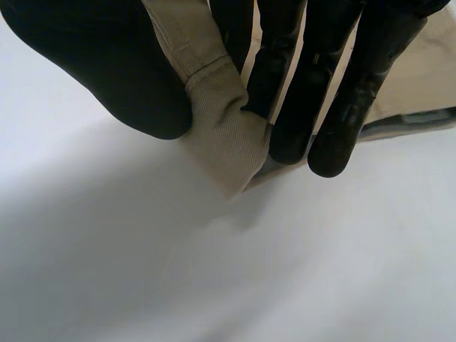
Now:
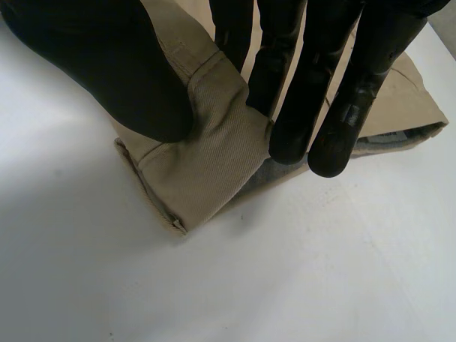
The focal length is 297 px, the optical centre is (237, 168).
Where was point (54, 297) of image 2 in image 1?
[129, 262]
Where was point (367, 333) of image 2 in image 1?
[393, 305]
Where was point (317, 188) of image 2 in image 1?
[349, 173]
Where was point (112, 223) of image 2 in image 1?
[170, 204]
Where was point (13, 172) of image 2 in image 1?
[92, 162]
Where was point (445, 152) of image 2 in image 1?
out of view
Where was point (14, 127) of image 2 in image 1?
[90, 125]
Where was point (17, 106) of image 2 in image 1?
[91, 107]
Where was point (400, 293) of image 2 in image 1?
[428, 272]
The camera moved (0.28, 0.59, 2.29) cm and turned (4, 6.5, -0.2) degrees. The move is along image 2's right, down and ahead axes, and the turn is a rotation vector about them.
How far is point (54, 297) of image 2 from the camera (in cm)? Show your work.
Match in image 1: (129, 262)
Lens distortion: small
Without the rotation = (129, 262) rotated by (-4, -6.5, 0.2) degrees = (85, 290)
Parallax in x = 85 - 54 = 31 px
Pixels from centre = 85 - 237 = -152 px
Depth = (focal length · move right - pixels from centre · move ahead) / parallax = (297 · 0.28 - (-152) · 2.29) / 31 = (83.16 - (-348.08)) / 31 = 431.24 / 31 = 13.9 cm
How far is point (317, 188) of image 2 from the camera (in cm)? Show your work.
Match in image 1: (349, 173)
Lens distortion: small
Without the rotation = (349, 173) rotated by (-4, -6.5, 0.2) degrees = (312, 194)
Parallax in y = 194 - 188 = 6 px, too small to triangulate
Estimated depth ≈ 22.2 cm
